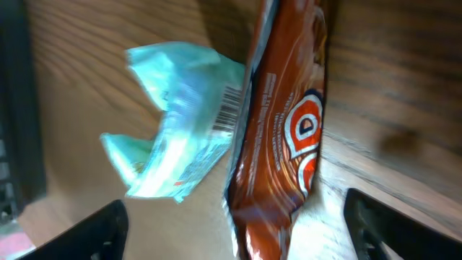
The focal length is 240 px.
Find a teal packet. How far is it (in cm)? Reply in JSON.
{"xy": [190, 79], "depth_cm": 10.9}
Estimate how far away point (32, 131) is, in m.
0.330
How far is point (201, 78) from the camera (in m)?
0.111
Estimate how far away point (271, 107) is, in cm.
9.5
